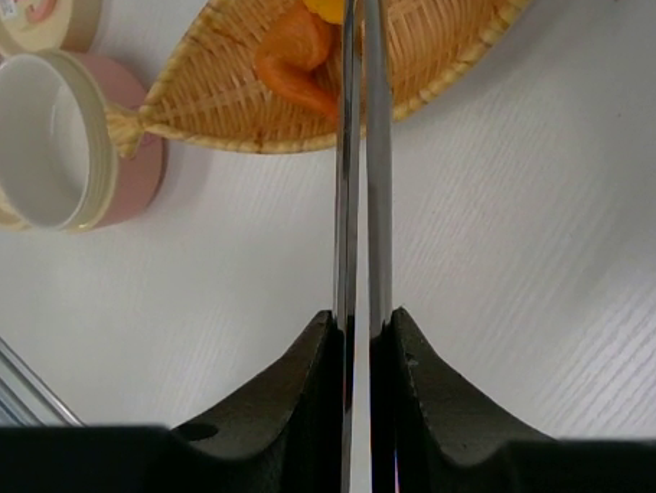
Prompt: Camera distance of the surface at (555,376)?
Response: approximately 27 cm

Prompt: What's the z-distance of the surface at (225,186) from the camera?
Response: approximately 36 cm

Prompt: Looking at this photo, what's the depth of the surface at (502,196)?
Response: approximately 27 cm

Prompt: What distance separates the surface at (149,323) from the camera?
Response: approximately 43 cm

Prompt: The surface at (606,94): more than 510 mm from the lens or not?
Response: nope

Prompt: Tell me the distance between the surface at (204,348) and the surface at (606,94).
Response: approximately 30 cm

